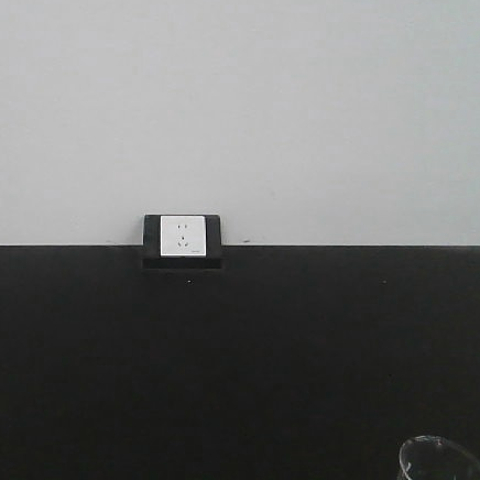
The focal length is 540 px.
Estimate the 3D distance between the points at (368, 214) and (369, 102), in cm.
22.2
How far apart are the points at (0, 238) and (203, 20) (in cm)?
56.3
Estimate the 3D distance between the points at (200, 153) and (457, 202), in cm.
50.7
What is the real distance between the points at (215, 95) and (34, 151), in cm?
34.3
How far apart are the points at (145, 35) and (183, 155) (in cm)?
22.3
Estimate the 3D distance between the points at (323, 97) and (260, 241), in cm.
29.9
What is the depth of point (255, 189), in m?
1.033
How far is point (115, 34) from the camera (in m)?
0.912
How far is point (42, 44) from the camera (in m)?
0.919
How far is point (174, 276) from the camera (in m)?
0.981
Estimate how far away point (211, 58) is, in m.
0.930
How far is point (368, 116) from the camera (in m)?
0.979
